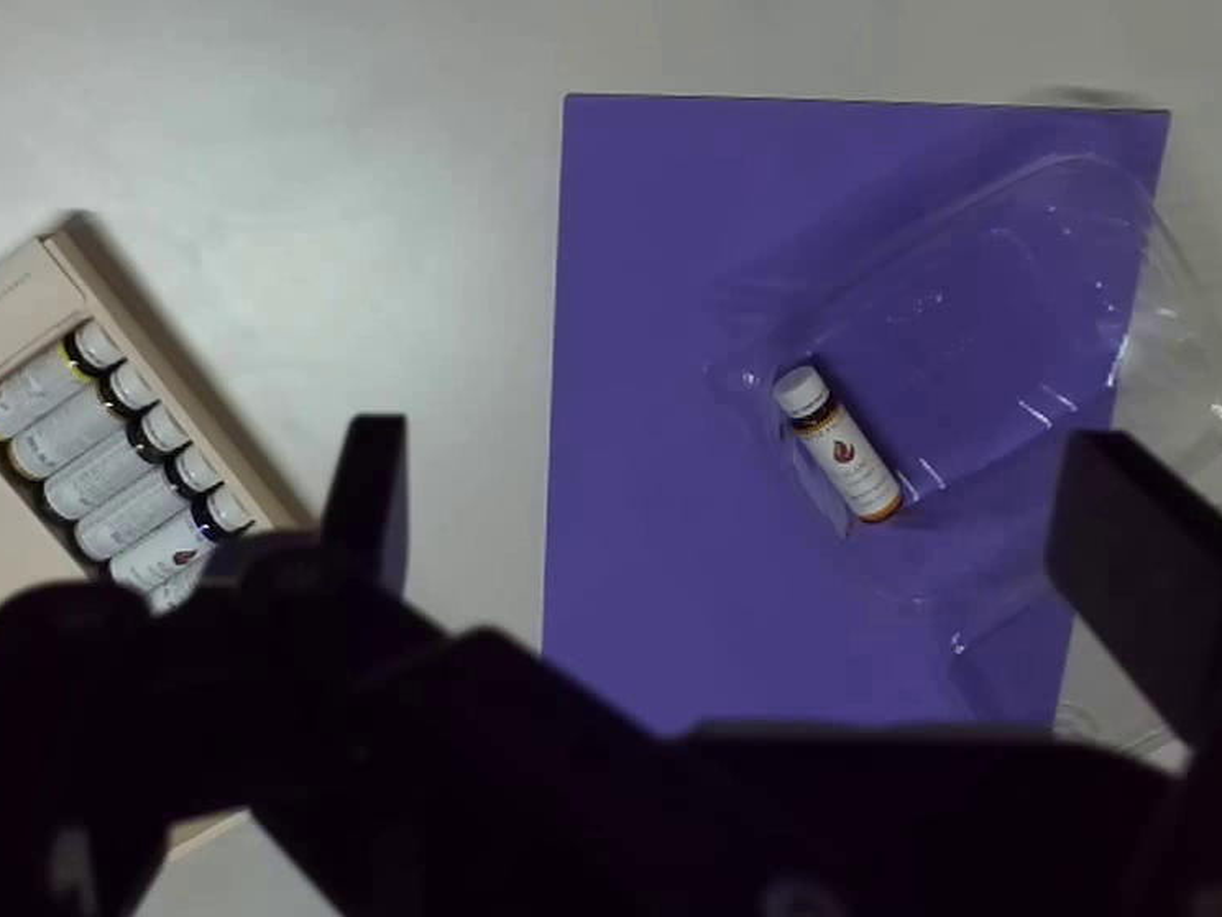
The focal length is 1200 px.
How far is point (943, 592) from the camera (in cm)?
58.8
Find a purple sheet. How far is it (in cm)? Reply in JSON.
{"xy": [720, 618], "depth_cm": 59.4}
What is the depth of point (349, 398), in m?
0.562
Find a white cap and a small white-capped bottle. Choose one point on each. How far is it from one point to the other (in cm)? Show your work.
White cap: pixel (800, 388), depth ~ 52.3 cm
Small white-capped bottle: pixel (78, 426), depth ~ 54.5 cm
Gap in the image plane ~ 32.2 cm
Depth gap = 54.5 - 52.3 = 2.2 cm
Straight-line distance = sqrt(gap in the image plane**2 + depth gap**2) = sqrt(32.2**2 + 2.2**2) = 32.3 cm
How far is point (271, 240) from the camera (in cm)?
53.9
